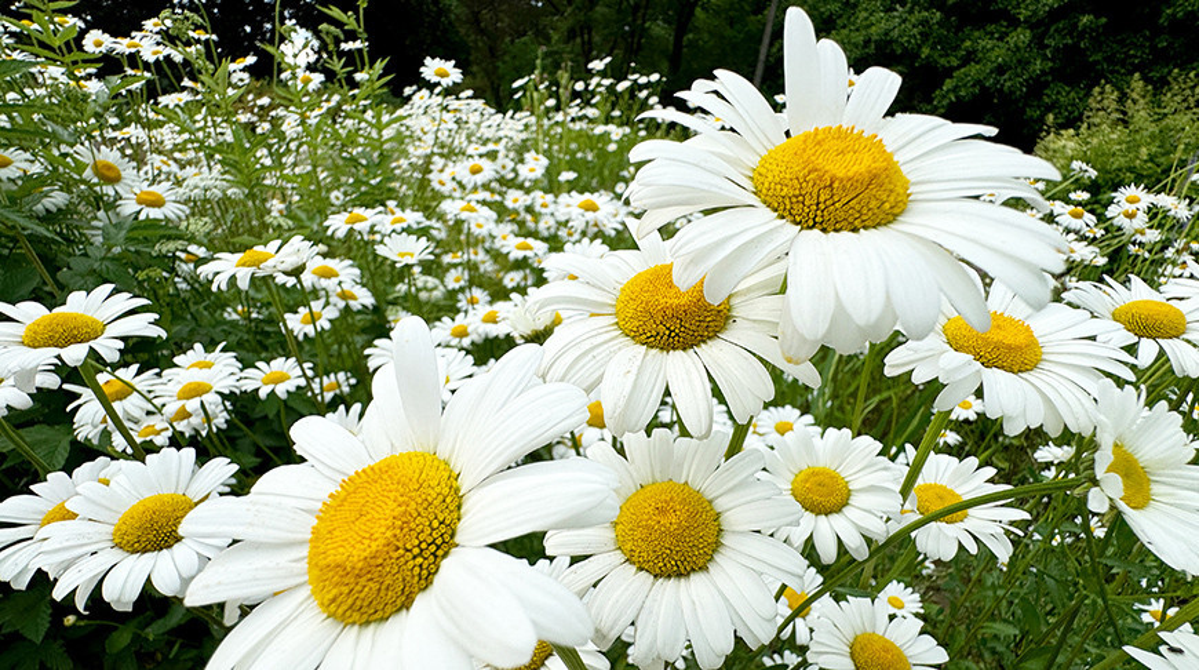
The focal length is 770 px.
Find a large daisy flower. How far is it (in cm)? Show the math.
Location: (663, 338)
Opposite edges: (539, 308), (815, 368)
Size in pixels = √((815 − 539)² + (368 − 308)²) = 282 px
Physical size ≈ 6.5 cm
Distance from the camera = focal length × physical size ÷ size in pixels = 770 × 6.5 ÷ 282 = 17.7 cm
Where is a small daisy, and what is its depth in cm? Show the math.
Location: (135, 530)
Opposite edges: (54, 585), (233, 463)
Size in pixels = √((233 − 54)² + (585 − 463)²) = 217 px
Physical size ≈ 6.5 cm
Distance from the camera = focal length × physical size ÷ size in pixels = 770 × 6.5 ÷ 217 = 23.1 cm
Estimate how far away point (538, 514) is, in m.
0.13
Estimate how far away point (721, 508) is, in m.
0.19
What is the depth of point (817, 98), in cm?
17.7
